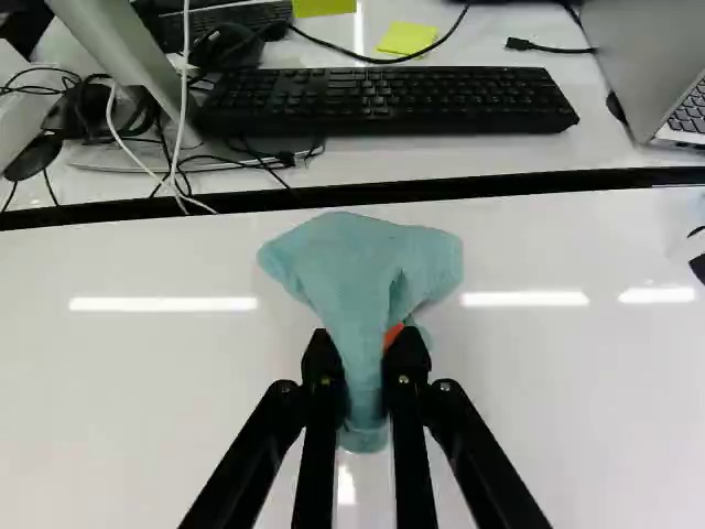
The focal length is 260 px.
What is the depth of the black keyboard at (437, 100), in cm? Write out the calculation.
Real span: about 43.0 cm
Opposite edges: (205, 102), (565, 99)
Span in pixels = sqrt((565 - 205)^2 + (102 - 99)^2) = 360 px
Distance = focal length * real span / span in pixels = 260 * 43.0 / 360 = 31.1 cm
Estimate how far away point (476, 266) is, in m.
0.253
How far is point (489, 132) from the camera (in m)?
0.312
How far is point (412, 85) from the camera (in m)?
0.319
